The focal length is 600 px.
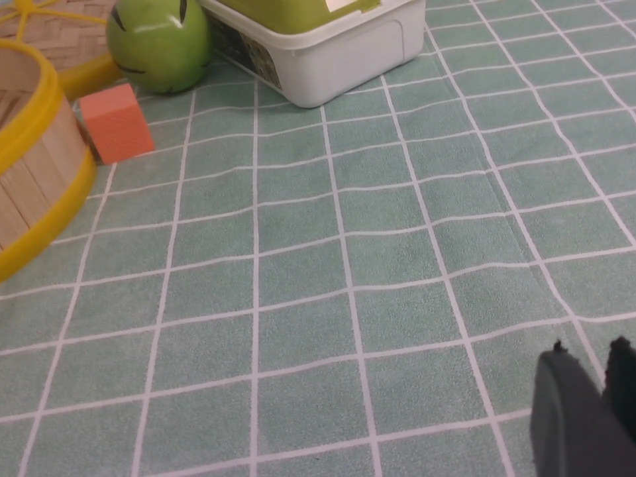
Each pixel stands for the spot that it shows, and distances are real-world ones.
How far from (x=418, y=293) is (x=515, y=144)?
0.13 metres

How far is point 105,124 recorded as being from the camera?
405 mm

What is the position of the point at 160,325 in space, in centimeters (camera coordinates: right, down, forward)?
(-7.8, 4.3, 30.3)

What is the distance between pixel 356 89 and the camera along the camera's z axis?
44.2 cm

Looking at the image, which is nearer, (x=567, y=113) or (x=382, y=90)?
(x=567, y=113)

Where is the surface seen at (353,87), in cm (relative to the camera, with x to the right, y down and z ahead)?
(2.6, -11.0, 44.0)

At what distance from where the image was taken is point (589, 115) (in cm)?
37.5

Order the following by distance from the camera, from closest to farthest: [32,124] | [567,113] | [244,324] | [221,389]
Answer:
[221,389] → [244,324] → [32,124] → [567,113]

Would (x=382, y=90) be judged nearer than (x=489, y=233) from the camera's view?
No

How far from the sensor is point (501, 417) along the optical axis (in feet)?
0.77

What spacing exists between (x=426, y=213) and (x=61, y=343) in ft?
0.66

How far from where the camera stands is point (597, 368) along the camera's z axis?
0.796 feet

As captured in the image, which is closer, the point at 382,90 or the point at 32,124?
the point at 32,124

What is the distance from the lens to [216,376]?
27.4 cm

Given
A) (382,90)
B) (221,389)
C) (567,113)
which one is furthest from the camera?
(382,90)

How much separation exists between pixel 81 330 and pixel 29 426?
2.10 inches

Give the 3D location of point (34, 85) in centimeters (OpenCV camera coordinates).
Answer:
(-19.3, -10.4, 42.6)

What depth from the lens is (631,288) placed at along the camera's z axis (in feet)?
0.89

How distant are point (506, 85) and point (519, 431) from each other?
0.874ft

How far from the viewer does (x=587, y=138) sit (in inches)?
14.11

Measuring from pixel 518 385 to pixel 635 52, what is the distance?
30.0cm

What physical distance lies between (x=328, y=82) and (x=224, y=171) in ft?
0.33

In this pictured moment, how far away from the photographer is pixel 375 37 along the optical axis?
423 mm
